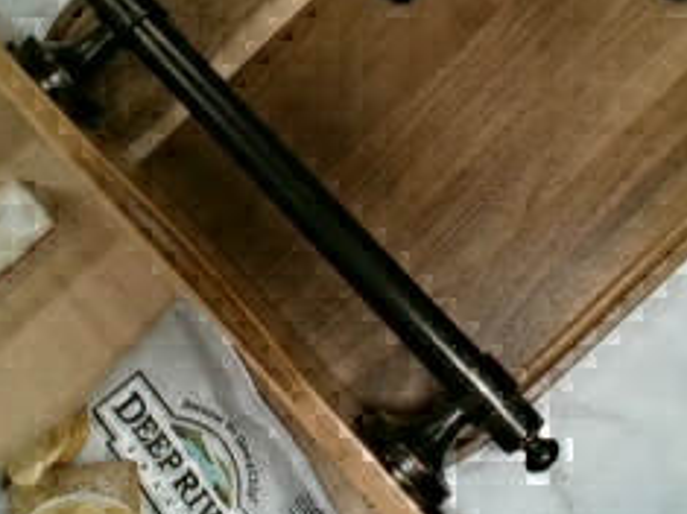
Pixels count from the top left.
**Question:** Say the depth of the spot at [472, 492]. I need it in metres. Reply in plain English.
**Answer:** Seen from the camera, the spot at [472, 492] lies at a depth of 0.443 metres.

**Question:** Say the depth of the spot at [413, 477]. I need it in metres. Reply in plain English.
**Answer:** Seen from the camera, the spot at [413, 477] lies at a depth of 0.348 metres.

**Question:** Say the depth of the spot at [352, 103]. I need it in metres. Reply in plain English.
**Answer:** Seen from the camera, the spot at [352, 103] lies at a depth of 0.451 metres.

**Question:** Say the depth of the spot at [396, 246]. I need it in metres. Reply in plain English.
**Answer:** Seen from the camera, the spot at [396, 246] lies at a depth of 0.444 metres.

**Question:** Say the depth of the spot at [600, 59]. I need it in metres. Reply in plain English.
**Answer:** Seen from the camera, the spot at [600, 59] lies at a depth of 0.439 metres.

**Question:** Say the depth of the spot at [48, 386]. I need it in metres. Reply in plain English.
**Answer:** Seen from the camera, the spot at [48, 386] lies at a depth of 0.436 metres.

